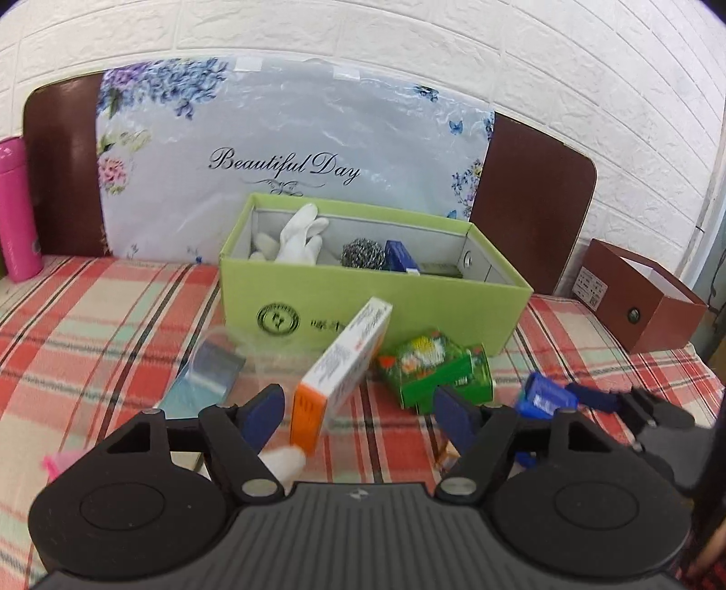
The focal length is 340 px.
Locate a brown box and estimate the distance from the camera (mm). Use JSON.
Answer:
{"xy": [635, 299], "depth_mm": 382}

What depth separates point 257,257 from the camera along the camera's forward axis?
375 millimetres

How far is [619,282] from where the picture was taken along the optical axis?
0.415 m

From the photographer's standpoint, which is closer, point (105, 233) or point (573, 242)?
point (105, 233)

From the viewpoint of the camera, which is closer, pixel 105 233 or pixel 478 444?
pixel 478 444

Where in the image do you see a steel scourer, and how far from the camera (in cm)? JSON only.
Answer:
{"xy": [363, 254], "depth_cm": 35.9}

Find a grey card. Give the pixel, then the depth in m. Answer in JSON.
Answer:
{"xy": [204, 371], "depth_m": 0.222}

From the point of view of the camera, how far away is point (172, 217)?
1.195 ft

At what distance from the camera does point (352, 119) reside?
0.332m

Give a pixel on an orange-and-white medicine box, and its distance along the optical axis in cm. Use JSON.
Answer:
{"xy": [340, 370], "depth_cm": 20.4}

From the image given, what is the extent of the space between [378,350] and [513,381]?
15.0 centimetres

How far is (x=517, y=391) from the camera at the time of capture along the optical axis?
0.309 meters

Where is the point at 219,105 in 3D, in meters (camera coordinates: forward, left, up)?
(0.298, 0.151, 0.221)

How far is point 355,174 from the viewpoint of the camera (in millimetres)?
369

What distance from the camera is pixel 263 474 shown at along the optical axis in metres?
0.065

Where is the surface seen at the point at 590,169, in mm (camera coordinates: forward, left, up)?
(393, -355, 210)

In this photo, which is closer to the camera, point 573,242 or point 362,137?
point 362,137

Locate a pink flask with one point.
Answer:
(17, 209)

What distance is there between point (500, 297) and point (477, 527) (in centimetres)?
26.8

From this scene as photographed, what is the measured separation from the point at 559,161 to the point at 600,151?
0.117 metres

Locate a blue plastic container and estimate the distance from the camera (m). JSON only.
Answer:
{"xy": [542, 400], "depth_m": 0.230}

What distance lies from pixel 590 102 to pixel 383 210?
38.0 centimetres

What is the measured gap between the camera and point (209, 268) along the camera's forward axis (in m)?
0.389
